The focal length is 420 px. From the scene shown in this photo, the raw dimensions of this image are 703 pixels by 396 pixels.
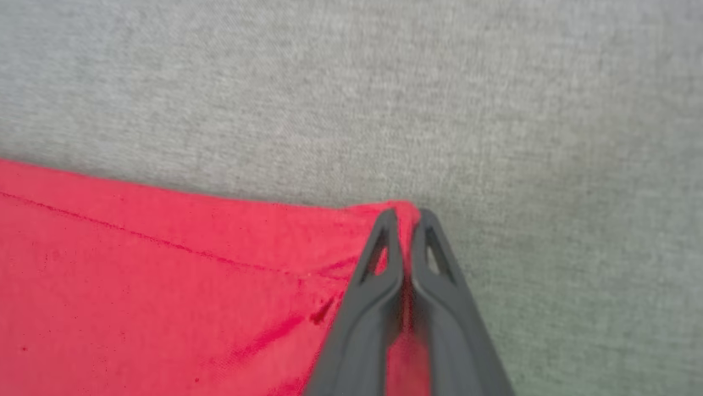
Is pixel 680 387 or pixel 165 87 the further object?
pixel 165 87

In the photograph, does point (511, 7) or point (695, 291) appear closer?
point (695, 291)

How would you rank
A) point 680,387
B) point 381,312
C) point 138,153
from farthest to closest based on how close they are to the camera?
point 138,153, point 680,387, point 381,312

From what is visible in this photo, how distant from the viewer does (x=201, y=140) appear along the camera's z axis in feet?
0.50

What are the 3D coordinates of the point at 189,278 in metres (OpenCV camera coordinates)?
(-0.053, 0.026, 0.142)

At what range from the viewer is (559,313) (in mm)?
112

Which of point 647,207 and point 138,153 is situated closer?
point 647,207

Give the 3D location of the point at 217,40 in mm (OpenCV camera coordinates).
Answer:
(-50, -59, 160)

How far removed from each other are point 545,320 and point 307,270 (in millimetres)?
72

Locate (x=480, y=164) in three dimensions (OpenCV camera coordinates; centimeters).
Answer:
(4.0, -1.0, 12.5)

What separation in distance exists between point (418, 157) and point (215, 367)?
9.2 cm

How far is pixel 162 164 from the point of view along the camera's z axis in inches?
6.12

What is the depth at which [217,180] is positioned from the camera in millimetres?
148

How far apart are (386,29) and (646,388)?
0.14 metres

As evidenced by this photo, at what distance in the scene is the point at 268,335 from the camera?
13.1 centimetres

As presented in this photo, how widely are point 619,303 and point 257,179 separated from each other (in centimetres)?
11.8

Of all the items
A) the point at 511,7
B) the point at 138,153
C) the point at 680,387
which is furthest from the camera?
the point at 138,153

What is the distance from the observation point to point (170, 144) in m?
0.16

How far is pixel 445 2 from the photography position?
0.14 m

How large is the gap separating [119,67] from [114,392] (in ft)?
0.39

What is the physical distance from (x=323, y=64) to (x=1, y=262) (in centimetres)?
14.0

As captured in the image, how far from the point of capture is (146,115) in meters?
0.16

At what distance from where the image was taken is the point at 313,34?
14.9cm
